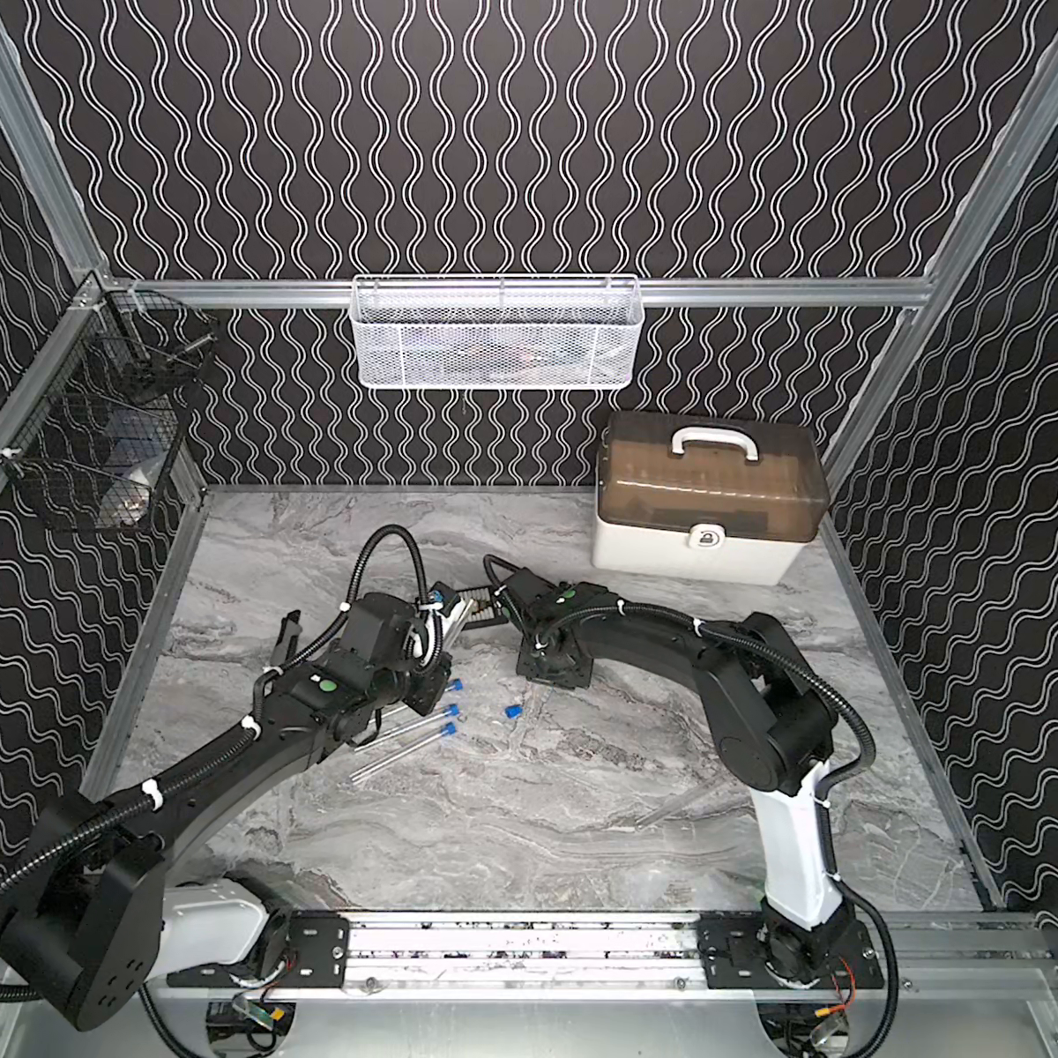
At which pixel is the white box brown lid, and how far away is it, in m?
(678, 496), 0.938 m
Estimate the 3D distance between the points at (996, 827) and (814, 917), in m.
0.40
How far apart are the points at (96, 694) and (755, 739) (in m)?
0.89
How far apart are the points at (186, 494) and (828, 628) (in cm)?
115.2
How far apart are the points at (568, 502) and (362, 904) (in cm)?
74.1
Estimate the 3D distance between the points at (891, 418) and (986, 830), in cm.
62.2
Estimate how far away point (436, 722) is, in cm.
93.7
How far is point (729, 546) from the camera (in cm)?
99.2
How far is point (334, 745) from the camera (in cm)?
61.7
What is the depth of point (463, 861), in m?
0.83
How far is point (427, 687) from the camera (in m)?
0.76
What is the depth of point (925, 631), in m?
0.98
